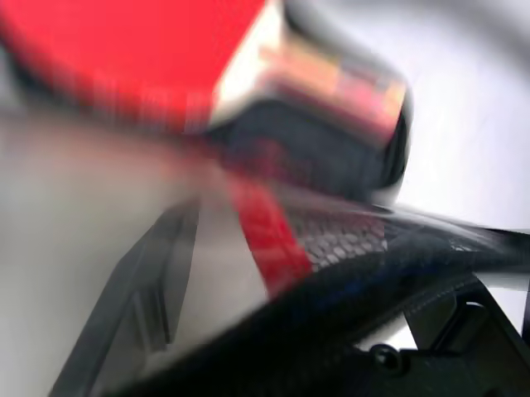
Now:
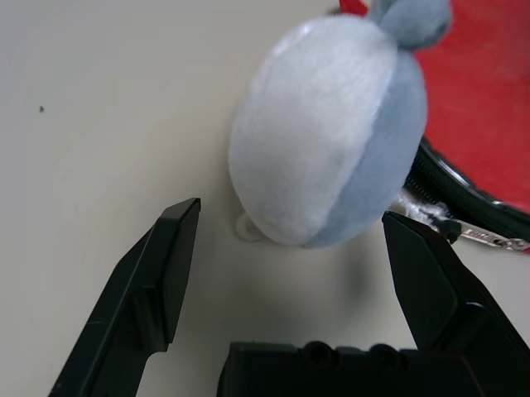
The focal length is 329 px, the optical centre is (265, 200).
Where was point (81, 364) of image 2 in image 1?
on the gripper
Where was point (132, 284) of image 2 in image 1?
on the gripper
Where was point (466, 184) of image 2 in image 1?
moved
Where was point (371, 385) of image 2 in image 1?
on the gripper
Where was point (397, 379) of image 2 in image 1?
on the gripper
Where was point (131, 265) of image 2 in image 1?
on the gripper
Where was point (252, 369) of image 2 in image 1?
on the gripper
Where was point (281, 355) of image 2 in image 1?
on the gripper
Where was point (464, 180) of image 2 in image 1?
moved
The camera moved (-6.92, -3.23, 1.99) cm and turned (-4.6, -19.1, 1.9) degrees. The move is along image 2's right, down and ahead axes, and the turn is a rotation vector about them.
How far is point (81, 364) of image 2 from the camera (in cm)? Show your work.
Same point in image 1: it moves with the camera, so can't triangulate
Estimated depth ~ 6.0 cm
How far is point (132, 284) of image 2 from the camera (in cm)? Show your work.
Same point in image 1: it moves with the camera, so can't triangulate
Estimated depth ~ 7.8 cm
